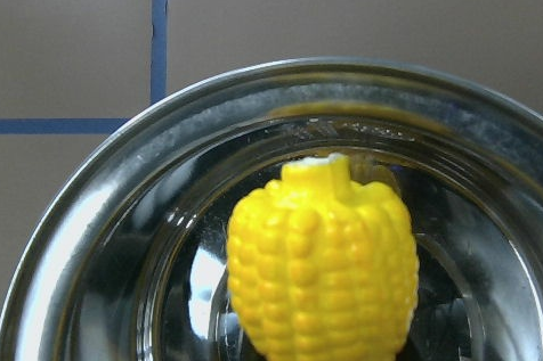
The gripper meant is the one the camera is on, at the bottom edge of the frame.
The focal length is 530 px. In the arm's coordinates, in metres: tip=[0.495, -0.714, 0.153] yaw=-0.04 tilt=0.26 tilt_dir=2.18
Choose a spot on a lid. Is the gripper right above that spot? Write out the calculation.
Lid: at (531, 236)
Spot straight below the gripper: (323, 353)
Error right in the picture ≈ 0.072 m
Error up in the picture ≈ 0.033 m
Picture right, in the arm's axes = (cos(yaw), sin(yaw)) = (cos(-0.04), sin(-0.04)) = (0.999, -0.040)
Picture up, in the arm's axes = (-sin(yaw), cos(yaw)) = (0.040, 0.999)
Move = error right · picture right + error up · picture up = 0.072 · (0.999, -0.040) + 0.033 · (0.040, 0.999) = (0.073, 0.030) m
New position = tip + move = (0.495, -0.714) + (0.073, 0.030) = (0.568, -0.684) m
Length of the move = √(0.073² + 0.030²) = 0.079 m
Lined up (within 0.02 m)? 0.079 ≥ 0.02, so no
